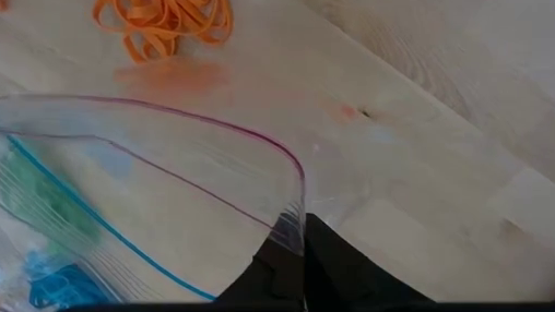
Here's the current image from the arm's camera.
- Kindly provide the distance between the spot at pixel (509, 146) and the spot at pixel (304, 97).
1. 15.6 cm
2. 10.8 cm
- 1
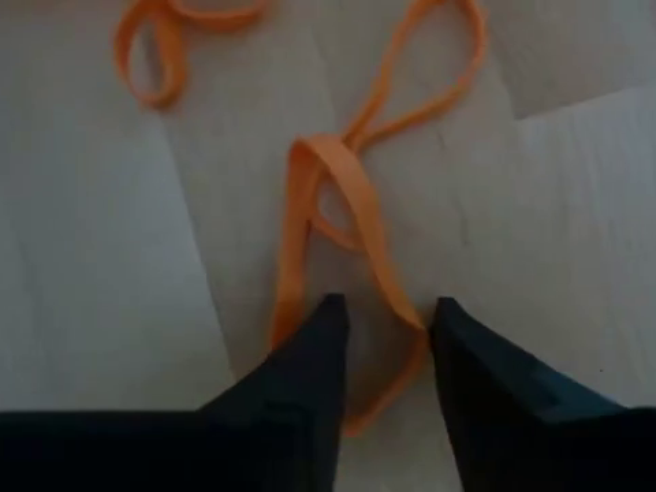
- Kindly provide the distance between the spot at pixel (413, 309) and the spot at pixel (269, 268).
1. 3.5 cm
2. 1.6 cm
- 1
